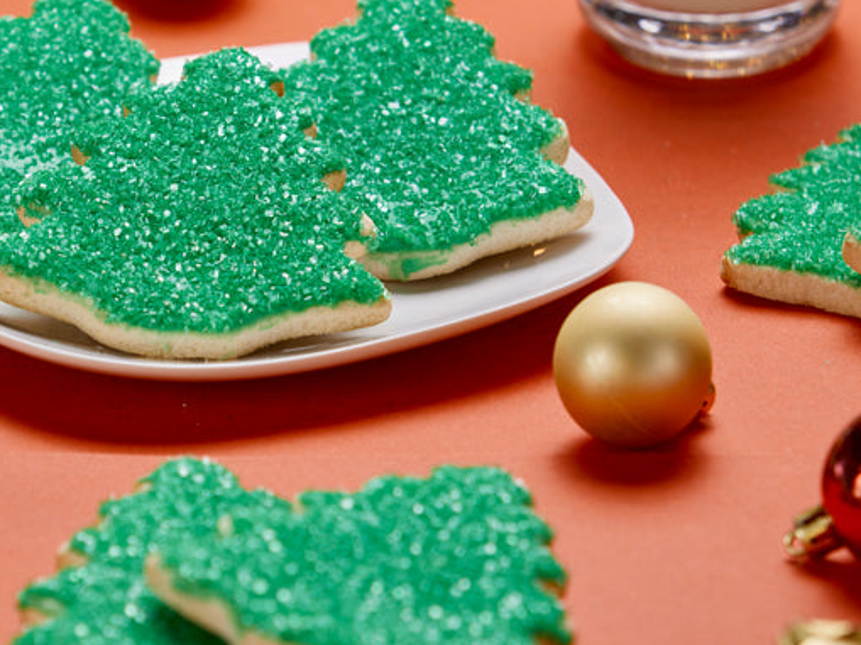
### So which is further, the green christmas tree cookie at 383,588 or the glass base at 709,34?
glass base

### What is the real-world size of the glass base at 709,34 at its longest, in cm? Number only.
6.0

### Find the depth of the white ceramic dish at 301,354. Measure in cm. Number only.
55.6

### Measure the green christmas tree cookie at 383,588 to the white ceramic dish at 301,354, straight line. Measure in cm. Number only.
8.3

